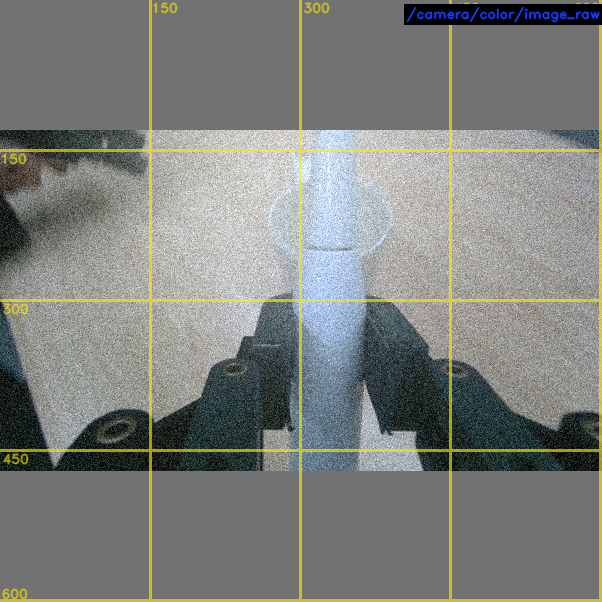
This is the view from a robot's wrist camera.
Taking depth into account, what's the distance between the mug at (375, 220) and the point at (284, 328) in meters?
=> 0.132
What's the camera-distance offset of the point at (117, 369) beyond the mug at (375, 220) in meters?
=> 0.062
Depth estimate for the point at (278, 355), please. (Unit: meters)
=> 0.074
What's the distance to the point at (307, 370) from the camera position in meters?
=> 0.090
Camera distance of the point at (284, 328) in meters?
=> 0.082
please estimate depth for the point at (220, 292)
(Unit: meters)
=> 0.285
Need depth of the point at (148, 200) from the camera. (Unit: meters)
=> 0.365
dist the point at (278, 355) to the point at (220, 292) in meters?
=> 0.223
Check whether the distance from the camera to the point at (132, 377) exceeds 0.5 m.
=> no
